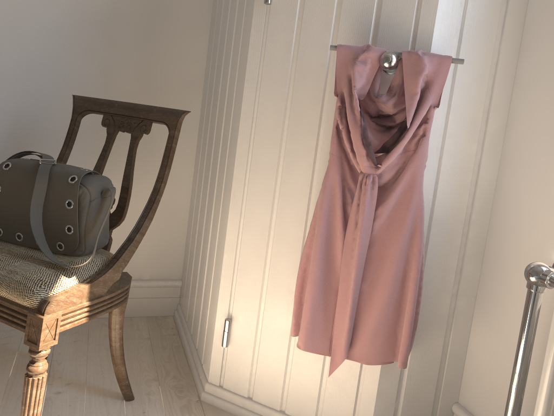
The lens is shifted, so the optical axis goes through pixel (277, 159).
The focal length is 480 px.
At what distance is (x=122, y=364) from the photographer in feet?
4.64

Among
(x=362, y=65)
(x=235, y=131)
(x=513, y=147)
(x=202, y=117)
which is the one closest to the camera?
(x=362, y=65)

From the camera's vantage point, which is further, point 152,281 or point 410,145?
point 152,281

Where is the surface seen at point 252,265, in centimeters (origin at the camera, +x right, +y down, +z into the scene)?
(-7, 31, 142)

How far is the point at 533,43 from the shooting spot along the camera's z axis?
125 cm

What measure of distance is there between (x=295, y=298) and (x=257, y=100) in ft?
1.87

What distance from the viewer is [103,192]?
125cm

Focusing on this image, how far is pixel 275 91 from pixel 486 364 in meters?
0.95

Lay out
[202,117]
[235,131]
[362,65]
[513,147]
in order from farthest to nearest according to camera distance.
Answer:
[202,117] → [235,131] → [513,147] → [362,65]

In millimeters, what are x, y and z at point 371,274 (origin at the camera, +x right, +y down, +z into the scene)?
(247, 301, 1249)

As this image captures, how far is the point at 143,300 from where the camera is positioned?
1999 mm

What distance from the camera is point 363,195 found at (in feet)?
3.96

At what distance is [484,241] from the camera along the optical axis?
52.6 inches

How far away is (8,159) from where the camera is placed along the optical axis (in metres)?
1.33

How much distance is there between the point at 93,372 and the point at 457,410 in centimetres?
114

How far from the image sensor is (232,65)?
157 cm

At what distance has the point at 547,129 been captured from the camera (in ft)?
3.90

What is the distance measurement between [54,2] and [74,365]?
1280 millimetres

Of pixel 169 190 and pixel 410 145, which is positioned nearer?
pixel 410 145

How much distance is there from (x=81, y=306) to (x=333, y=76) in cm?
86

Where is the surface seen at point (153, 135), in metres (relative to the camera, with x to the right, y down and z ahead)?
(-0.50, -0.10, 1.94)

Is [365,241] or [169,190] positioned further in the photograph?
[169,190]

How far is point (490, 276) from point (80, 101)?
137 centimetres
